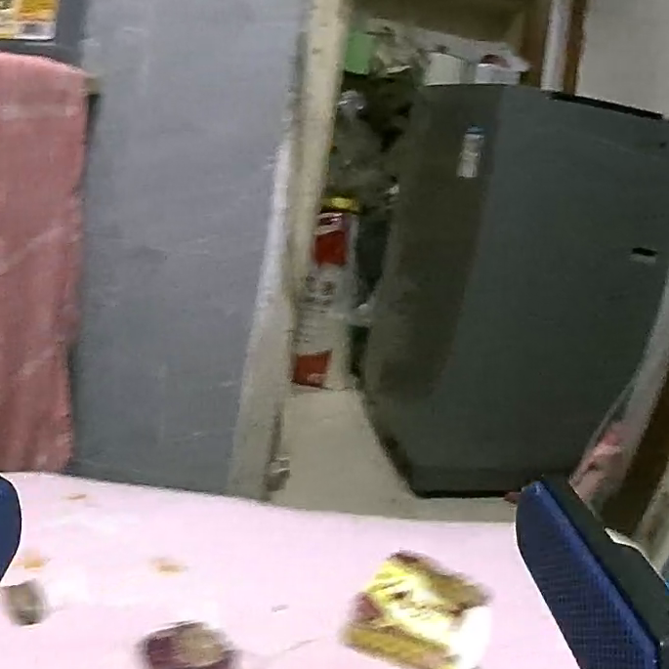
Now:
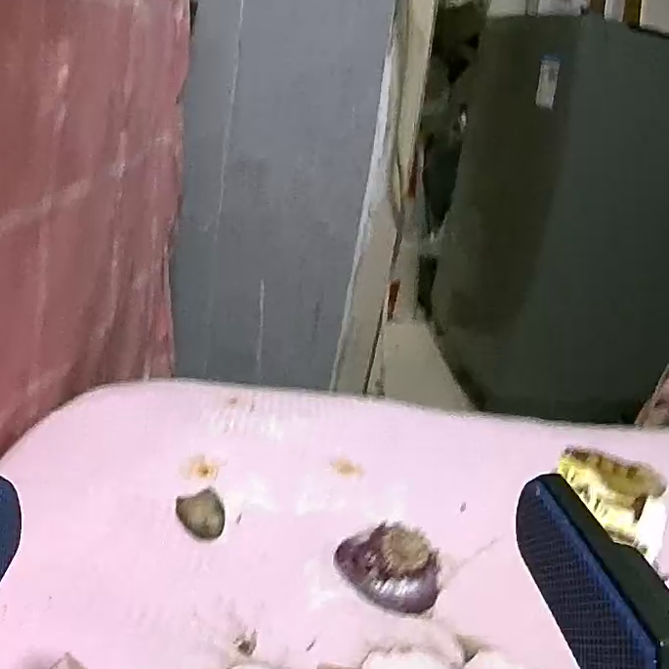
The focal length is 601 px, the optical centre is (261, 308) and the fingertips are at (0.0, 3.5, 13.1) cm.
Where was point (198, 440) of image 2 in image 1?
[33, 535]
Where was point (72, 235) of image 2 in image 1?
out of view
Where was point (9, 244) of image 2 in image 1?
out of view
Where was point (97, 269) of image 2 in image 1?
out of view
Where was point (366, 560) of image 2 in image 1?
[161, 655]
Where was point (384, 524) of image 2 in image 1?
[189, 622]
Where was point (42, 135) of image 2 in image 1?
out of view
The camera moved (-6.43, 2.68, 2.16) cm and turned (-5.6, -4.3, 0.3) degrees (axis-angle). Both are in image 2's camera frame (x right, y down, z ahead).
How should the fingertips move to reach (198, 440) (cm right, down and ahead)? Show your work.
Same point in image 1: (33, 535)
Lens distortion: too large to triangulate
Estimated depth ≈ 27.0 cm
Right of the camera ≈ -2.9 cm
Down from the camera ≈ 6.1 cm
From the fingertips = (right, down, depth) - fingertips = (-2.9, 6.1, 27.0) - (0.0, 3.5, 13.1) = (-2.9, 2.6, 13.9) cm
Is that point where the fingertips would close? no
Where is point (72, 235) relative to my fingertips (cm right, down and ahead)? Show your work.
Same point in image 1: out of view, so can't triangulate
Estimated depth ≈ 32.3 cm
Right of the camera ≈ -10.6 cm
Down from the camera ≈ -4.0 cm
From the fingertips = (right, down, depth) - fingertips = (-10.6, -4.0, 32.3) - (0.0, 3.5, 13.1) = (-10.6, -7.5, 19.2) cm
Is that point where the fingertips would close? no
